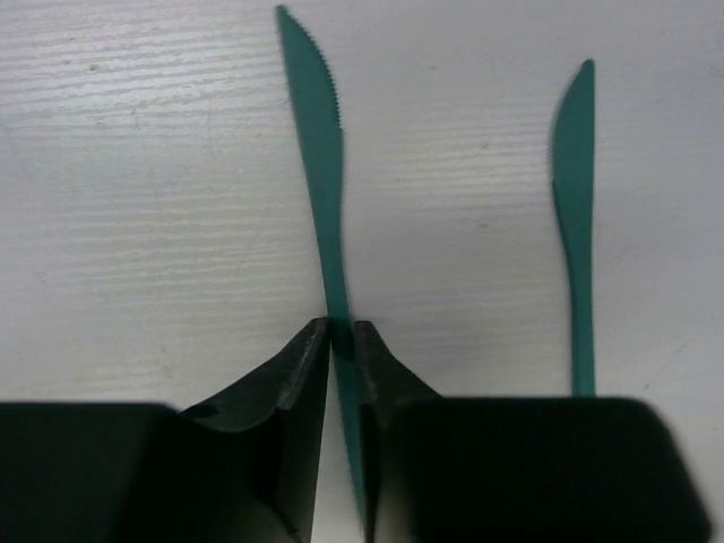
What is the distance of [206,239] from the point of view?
13.7 cm

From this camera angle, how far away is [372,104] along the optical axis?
0.431 feet

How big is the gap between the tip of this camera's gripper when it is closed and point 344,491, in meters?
0.062

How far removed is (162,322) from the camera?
5.59 inches

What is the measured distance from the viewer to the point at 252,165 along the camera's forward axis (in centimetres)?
13.3

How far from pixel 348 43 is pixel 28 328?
0.133 metres

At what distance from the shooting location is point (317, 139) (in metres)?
0.132

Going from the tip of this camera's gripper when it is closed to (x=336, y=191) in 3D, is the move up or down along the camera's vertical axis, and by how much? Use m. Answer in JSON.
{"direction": "up", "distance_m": 0.044}

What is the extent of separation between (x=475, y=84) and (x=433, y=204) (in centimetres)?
3.8

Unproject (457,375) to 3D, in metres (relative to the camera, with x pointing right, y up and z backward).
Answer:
(0.035, -0.034, -0.154)

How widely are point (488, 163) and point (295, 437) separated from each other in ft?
0.330

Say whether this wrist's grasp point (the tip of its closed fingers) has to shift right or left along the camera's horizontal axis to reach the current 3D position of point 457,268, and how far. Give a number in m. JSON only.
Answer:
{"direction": "right", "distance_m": 0.038}

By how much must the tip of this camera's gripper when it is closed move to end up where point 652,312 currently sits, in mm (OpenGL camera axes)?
(109, 5, -4)

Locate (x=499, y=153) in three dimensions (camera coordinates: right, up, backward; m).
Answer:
(0.044, 0.039, -0.137)

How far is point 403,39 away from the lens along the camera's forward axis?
0.419ft

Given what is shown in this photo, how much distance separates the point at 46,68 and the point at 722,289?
8.91 inches

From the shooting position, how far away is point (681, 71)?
0.444 feet

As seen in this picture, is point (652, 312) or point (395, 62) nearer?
point (395, 62)

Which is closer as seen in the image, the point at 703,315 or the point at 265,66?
the point at 265,66

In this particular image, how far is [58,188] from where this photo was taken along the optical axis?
0.428 ft

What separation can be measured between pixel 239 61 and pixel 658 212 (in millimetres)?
141

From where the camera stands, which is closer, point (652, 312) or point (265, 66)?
point (265, 66)

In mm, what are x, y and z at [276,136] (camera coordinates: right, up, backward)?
(-24, 42, -131)

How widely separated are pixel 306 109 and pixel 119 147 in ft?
0.184

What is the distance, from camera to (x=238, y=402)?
0.258ft
